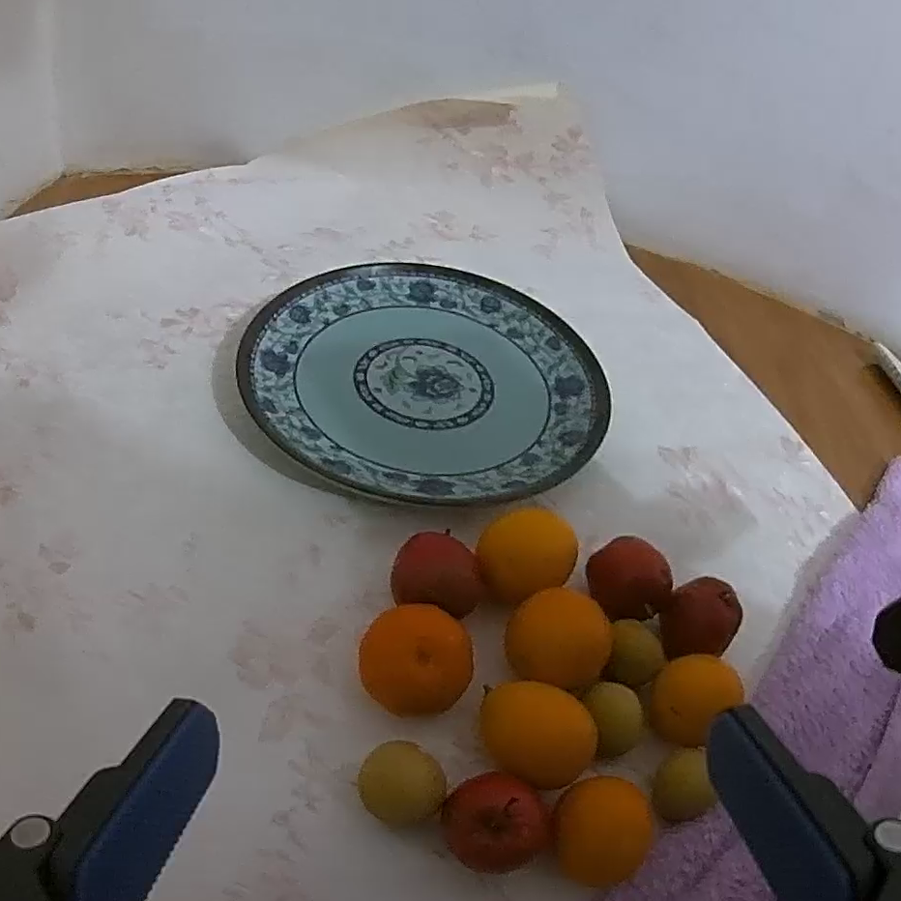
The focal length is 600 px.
Measure the width of the orange near (417, 651) from the image.
A) 3.5 cm
B) 7.6 cm
Answer: A) 3.5 cm
Can you measure the round blue-patterned ceramic plate near (422, 384) to the red apple near (497, 825)?
A) 10.8 cm
B) 73.9 cm
C) 20.4 cm
D) 38.9 cm
Answer: C) 20.4 cm
Which of these is closer to the viewer: the round blue-patterned ceramic plate or the orange near (417, 651)?
A) the orange
B) the round blue-patterned ceramic plate
Answer: A) the orange
Say the depth of the red apple near (497, 825).
A) 15.2 cm
B) 60.3 cm
C) 38.1 cm
D) 24.1 cm
Answer: A) 15.2 cm
